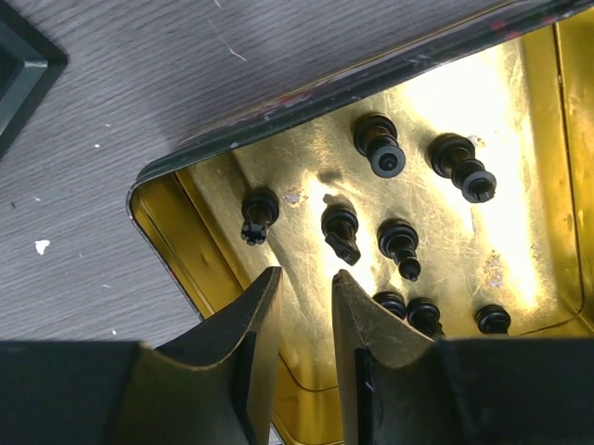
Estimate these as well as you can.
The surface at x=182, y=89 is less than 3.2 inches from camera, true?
No
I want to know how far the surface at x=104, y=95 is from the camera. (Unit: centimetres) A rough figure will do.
18 centimetres
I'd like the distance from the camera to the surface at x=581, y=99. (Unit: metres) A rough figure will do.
0.15 metres
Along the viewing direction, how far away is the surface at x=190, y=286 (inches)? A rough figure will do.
6 inches
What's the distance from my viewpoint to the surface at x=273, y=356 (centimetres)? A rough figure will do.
12 centimetres
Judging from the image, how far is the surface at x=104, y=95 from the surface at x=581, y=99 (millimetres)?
196 millimetres
